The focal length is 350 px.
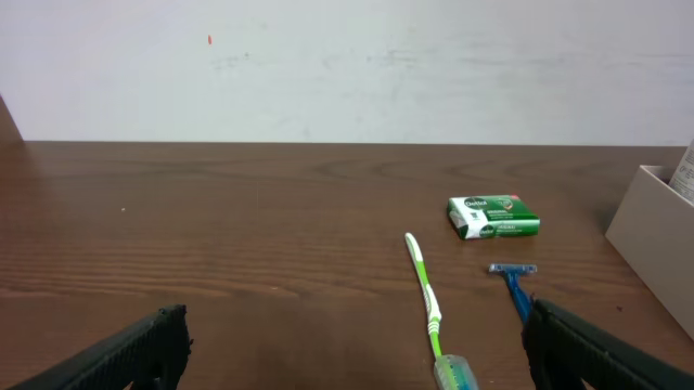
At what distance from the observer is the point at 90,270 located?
34.1 centimetres

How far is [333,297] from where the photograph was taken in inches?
12.54

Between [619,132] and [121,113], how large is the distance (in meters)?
0.858

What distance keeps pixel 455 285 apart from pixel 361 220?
5.34 inches

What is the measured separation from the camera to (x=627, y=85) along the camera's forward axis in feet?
1.870

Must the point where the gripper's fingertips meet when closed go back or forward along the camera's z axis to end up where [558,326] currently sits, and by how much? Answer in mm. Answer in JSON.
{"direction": "back", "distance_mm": 19}

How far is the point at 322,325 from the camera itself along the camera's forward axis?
0.956ft

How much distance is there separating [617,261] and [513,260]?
0.110 m

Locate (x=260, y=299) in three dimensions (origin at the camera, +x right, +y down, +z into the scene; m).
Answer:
(-0.080, 0.093, 0.314)

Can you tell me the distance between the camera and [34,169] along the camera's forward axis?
0.520 meters

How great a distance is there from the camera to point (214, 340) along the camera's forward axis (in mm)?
276

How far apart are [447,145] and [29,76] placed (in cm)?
68.2

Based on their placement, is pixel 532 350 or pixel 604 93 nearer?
pixel 532 350

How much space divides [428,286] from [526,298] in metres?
0.086

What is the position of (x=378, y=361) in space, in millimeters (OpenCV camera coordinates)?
(22, 125, 265)

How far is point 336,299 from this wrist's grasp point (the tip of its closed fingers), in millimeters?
229

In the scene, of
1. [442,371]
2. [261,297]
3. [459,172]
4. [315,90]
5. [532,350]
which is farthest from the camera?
[315,90]

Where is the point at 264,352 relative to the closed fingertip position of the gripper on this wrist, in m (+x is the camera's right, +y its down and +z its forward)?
(-0.065, 0.087, 0.174)

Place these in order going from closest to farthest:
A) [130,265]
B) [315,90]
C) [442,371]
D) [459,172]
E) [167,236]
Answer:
1. [442,371]
2. [130,265]
3. [167,236]
4. [459,172]
5. [315,90]

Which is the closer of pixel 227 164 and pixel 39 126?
pixel 227 164

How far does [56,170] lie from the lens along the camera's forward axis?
517 mm

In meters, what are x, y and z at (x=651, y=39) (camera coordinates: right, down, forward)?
(0.461, -0.239, 0.533)

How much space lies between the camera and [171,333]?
0.091 metres

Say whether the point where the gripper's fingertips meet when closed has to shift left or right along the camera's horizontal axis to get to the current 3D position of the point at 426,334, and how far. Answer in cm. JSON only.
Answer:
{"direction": "right", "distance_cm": 6.4}

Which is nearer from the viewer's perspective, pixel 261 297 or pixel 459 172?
pixel 261 297

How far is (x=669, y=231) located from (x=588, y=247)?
0.270 ft

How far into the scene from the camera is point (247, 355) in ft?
0.873
